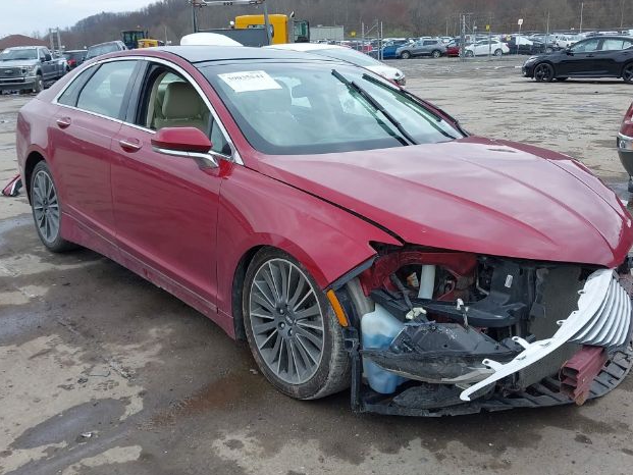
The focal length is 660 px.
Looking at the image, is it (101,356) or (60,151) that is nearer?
(101,356)

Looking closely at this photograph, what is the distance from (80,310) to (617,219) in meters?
3.24

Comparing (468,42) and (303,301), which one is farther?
(468,42)

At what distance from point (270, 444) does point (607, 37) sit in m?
21.1

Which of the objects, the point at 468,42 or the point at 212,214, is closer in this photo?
the point at 212,214

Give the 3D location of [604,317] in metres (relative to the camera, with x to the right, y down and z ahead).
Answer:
(1.20, 0.33, 2.76)

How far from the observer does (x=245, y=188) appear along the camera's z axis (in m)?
3.16

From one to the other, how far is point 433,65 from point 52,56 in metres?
20.7

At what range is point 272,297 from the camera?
123 inches

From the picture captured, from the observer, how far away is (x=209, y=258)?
3421 mm

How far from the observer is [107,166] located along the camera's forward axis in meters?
4.22

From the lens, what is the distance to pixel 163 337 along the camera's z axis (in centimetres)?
388

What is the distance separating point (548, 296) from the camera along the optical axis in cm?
272

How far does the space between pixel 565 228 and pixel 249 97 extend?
181 cm

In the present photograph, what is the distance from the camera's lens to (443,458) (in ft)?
8.94

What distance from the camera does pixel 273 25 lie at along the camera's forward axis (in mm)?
24747

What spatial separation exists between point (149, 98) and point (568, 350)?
284 centimetres

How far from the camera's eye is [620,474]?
8.51 ft

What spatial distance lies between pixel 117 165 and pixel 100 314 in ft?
3.15

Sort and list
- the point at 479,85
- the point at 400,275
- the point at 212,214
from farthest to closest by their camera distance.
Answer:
the point at 479,85 > the point at 212,214 > the point at 400,275

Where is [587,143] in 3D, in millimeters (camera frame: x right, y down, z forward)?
(3969, -1383, 9589)

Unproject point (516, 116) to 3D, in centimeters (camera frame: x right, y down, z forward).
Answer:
(389, -236, 1275)

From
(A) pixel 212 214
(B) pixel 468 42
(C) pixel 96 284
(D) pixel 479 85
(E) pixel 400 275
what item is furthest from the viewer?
(B) pixel 468 42
